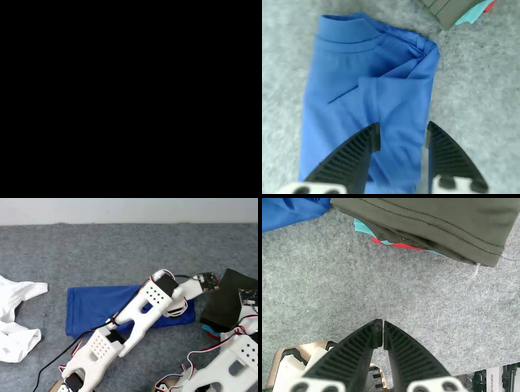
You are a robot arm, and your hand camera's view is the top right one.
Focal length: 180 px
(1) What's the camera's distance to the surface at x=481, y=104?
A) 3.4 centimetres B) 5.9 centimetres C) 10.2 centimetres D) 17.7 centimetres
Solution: D
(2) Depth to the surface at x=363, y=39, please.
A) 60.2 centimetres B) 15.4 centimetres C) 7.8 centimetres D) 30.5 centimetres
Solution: B
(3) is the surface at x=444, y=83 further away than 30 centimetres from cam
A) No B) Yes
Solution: A
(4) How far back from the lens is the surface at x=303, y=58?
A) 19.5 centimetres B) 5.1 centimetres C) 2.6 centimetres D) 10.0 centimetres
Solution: A
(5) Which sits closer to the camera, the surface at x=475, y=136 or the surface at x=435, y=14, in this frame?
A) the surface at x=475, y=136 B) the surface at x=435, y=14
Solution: B
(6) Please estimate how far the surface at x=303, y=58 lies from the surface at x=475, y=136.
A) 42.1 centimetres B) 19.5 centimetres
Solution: B
